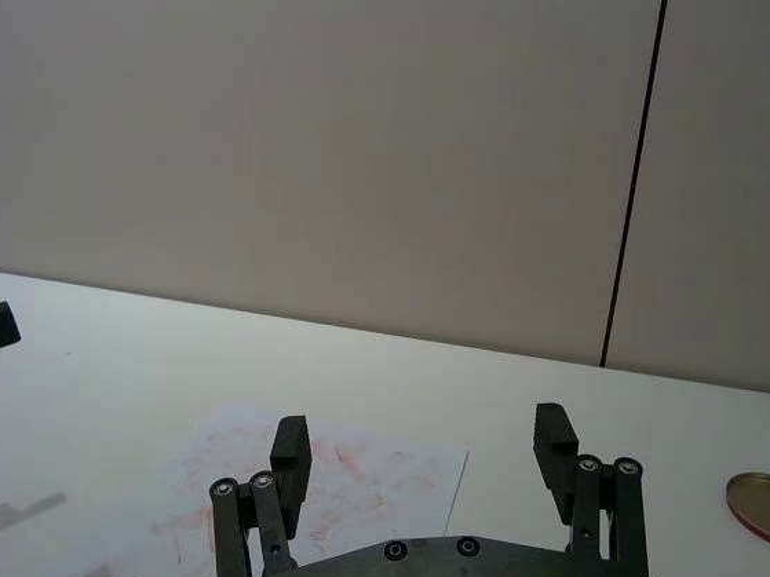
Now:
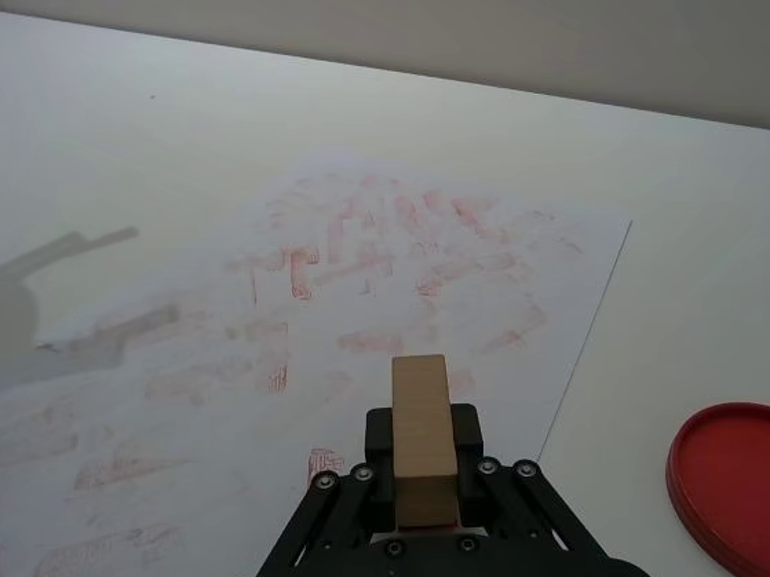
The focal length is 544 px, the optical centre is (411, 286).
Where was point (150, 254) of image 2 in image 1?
[81, 522]
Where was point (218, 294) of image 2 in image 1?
[146, 556]
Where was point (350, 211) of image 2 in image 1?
[254, 465]
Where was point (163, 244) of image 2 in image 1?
[92, 511]
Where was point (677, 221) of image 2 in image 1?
[497, 451]
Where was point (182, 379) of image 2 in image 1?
out of view
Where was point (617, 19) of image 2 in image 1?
[449, 285]
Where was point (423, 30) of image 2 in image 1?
[305, 286]
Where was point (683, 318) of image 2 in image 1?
[503, 535]
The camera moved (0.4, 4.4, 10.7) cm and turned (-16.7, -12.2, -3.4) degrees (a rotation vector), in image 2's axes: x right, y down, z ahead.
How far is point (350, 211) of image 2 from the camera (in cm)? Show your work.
In image 1: (254, 465)
Lens distortion: small
Corrected for the turn = (254, 465) rotated by (16.7, 12.2, 3.4) degrees = (374, 291)
Shift in y = 291 - 211 = 80 px
Pixels from centre = 291 - 286 = 5 px
Depth = (focal length * move down - pixels from centre * move ahead) / shift = (544 * 4.4 - 5 * 10.7) / 80 = (2393.6 - 53.5) / 80 = 2340.1 / 80 = 29.3 cm
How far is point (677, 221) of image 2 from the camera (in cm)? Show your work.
In image 1: (497, 451)
Lens distortion: small
Corrected for the turn = (497, 451) rotated by (16.7, 12.2, 3.4) degrees = (610, 300)
Shift in y = 300 - 221 = 79 px
Pixels from centre = 300 - 286 = 14 px
Depth = (focal length * move down - pixels from centre * move ahead) / shift = (544 * 4.4 - 14 * 10.7) / 79 = (2393.6 - 149.8) / 79 = 2243.8 / 79 = 28.4 cm
